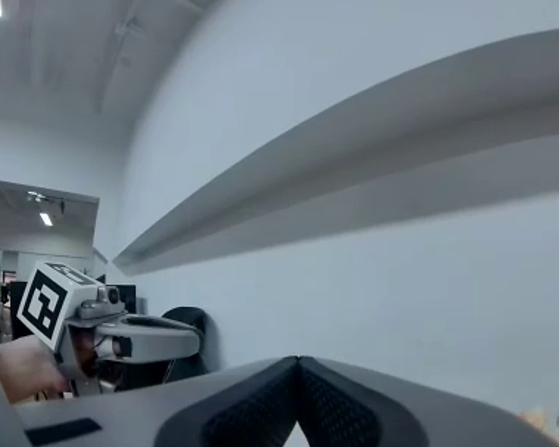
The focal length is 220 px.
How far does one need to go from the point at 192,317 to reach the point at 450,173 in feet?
2.63

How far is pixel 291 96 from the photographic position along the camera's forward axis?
15.26 inches

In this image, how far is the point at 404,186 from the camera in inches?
14.74

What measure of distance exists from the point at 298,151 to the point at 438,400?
0.44 meters

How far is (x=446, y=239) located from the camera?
1.006ft

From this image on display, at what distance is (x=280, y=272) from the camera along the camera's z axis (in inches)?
21.97

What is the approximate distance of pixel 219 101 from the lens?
2.064 ft

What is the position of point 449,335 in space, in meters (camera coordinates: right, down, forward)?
(0.269, 0.174, 0.268)

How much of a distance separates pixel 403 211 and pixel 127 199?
1.90 m

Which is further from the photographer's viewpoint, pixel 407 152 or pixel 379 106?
pixel 407 152

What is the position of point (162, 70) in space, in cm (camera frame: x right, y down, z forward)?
(-114.7, -150.5, 189.5)

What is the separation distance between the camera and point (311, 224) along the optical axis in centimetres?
51.4

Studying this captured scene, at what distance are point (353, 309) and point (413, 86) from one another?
39.3 centimetres

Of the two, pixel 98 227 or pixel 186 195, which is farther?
pixel 98 227

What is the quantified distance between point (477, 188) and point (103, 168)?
10.210 ft

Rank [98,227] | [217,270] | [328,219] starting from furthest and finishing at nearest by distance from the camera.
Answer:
[98,227] > [217,270] > [328,219]

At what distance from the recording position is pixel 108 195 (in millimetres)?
2245

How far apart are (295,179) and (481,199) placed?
40.8 cm

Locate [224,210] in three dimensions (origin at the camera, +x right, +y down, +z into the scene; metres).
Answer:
(-0.191, -0.048, 0.784)

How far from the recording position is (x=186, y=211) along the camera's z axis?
0.77 meters

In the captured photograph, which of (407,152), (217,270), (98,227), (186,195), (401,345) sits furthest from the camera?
(98,227)

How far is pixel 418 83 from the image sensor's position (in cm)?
25.2

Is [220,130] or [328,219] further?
[220,130]
